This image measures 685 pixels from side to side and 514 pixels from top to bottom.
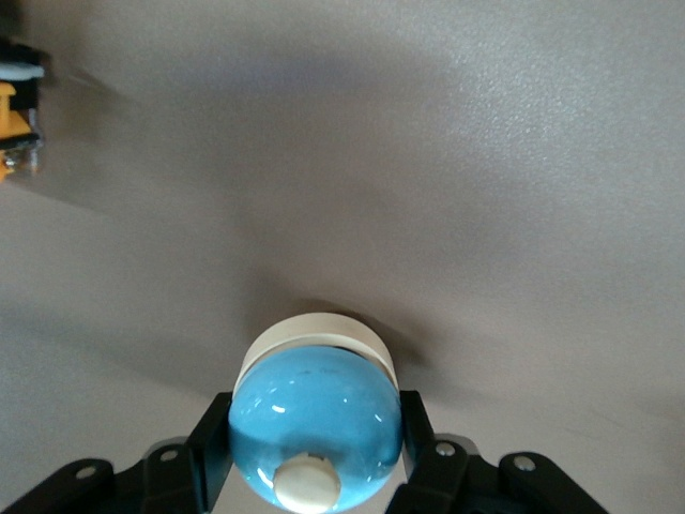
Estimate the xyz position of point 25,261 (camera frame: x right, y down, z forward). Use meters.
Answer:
(-0.121, 0.001, 0.155)

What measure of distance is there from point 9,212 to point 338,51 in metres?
0.13

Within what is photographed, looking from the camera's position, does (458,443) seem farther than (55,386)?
No

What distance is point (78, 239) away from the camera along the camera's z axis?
150 mm

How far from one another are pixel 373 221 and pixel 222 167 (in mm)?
53

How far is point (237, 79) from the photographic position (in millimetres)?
126

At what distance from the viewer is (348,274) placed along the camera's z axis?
0.15 metres

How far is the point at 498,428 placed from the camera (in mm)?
165

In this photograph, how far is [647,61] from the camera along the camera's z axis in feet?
0.38

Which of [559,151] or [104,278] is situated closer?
[559,151]

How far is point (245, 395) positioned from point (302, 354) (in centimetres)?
2.1

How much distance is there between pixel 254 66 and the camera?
0.12 metres

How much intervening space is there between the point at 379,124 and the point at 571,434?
14.1cm

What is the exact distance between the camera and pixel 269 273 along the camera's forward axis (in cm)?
14.9

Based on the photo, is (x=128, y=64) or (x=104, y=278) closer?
(x=128, y=64)

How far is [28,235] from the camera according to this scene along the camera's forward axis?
0.15 metres

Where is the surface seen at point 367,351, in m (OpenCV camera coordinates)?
(0.007, 0.031, 0.137)
